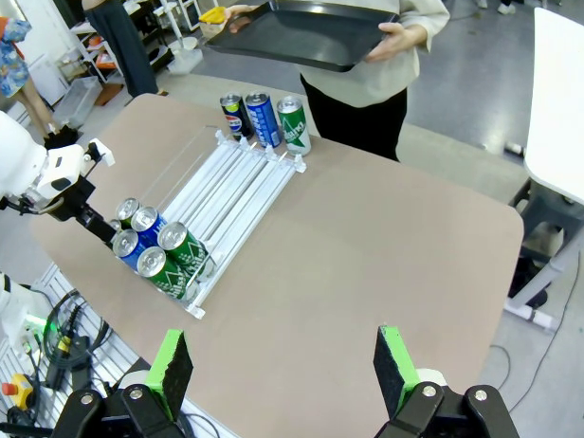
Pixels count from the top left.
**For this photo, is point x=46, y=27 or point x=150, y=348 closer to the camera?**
point x=150, y=348

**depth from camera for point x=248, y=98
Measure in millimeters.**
690

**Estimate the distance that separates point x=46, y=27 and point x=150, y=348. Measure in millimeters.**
3892

